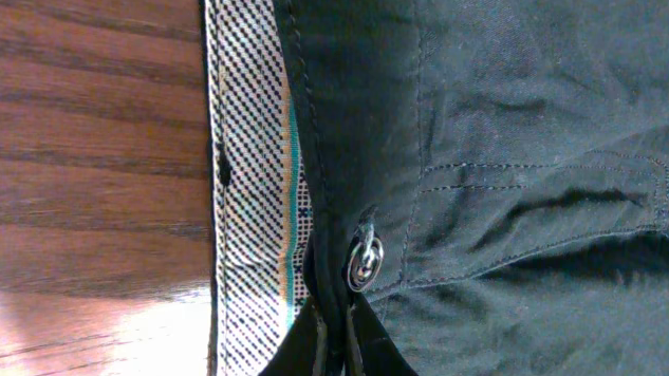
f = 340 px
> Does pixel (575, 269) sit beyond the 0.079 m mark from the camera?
Yes
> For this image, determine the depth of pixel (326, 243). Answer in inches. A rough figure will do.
4 in
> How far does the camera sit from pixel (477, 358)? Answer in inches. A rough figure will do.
6 in
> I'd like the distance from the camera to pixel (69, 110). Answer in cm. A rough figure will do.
7 cm
